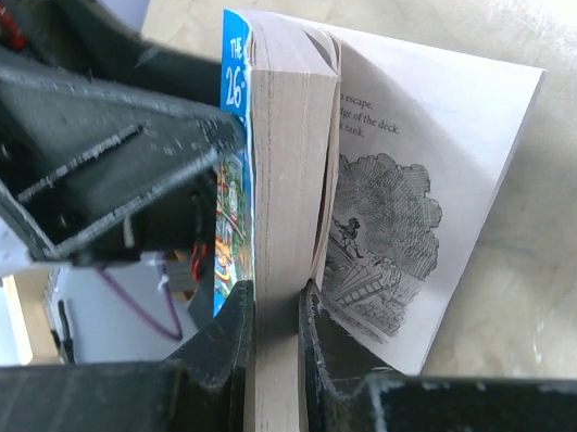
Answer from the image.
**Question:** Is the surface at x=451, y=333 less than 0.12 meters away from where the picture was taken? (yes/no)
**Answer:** no

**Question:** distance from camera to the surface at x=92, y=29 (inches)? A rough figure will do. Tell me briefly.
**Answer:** The range from the camera to the surface at x=92, y=29 is 9 inches.

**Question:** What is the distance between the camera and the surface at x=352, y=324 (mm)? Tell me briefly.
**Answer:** Relative to the camera, the surface at x=352, y=324 sits at a depth of 177 millimeters.

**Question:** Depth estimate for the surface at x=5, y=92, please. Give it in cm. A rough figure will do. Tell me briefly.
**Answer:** The surface at x=5, y=92 lies at roughly 14 centimeters from the camera.

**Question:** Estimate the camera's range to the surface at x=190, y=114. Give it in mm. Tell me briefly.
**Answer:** The camera sees the surface at x=190, y=114 at a depth of 144 millimeters.

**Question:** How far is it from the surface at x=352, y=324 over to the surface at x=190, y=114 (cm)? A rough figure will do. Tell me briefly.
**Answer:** The estimated distance from the surface at x=190, y=114 to the surface at x=352, y=324 is 10 centimeters.

